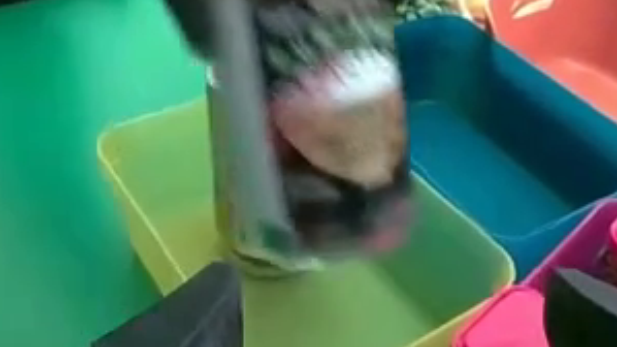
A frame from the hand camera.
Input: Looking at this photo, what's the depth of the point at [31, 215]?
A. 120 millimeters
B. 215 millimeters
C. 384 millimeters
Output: C. 384 millimeters
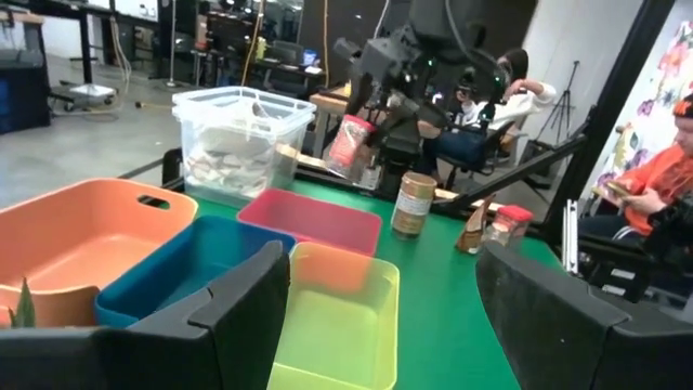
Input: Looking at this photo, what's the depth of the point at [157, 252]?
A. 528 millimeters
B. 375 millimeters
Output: B. 375 millimeters
